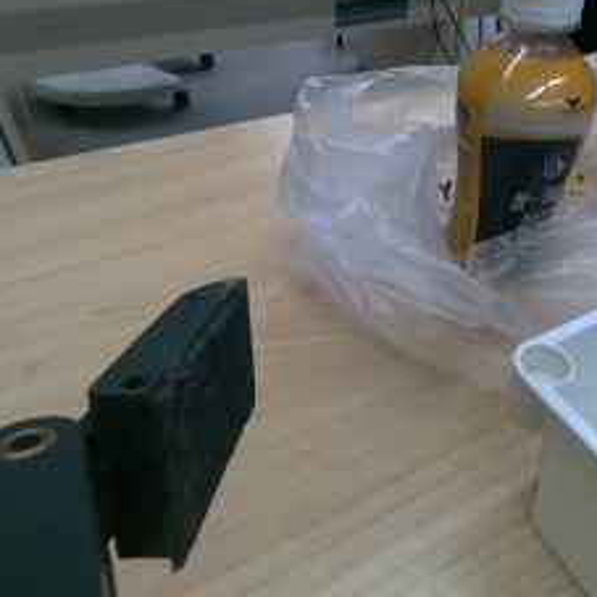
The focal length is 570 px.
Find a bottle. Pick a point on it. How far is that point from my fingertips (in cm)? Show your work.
Where the fingertips would meet: pixel (433, 319), depth ≈ 11.4 cm
Bottle: pixel (524, 77), depth ≈ 21.7 cm
Ahead = object depth - fingertip depth = 21.7 - 11.4 = 10.3 cm
Right of the fingertips ≈ 4.4 cm
Down from the fingertips ≈ -8.5 cm
Total distance = √(ahead² + right² + down²) = √(10.3² + 4.4² + (-8.5)²) = 14.1 cm
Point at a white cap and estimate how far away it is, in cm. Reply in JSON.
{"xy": [540, 3], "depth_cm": 20.6}
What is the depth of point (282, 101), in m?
1.87
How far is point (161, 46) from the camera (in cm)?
129.8
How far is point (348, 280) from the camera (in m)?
0.26
